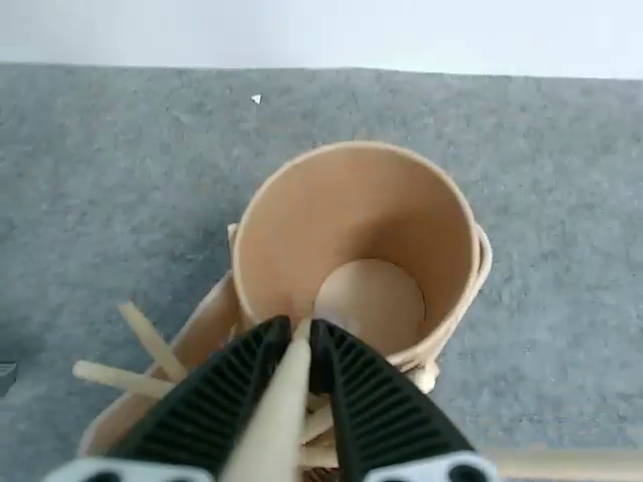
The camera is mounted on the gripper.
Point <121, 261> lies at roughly three hundred fifty-two millimetres from the camera.
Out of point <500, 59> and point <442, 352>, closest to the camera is point <442, 352>.
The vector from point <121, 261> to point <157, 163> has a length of ninety-nine millimetres.
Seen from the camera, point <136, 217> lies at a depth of three hundred seventy-three millimetres.
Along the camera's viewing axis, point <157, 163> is four hundred three millimetres out.
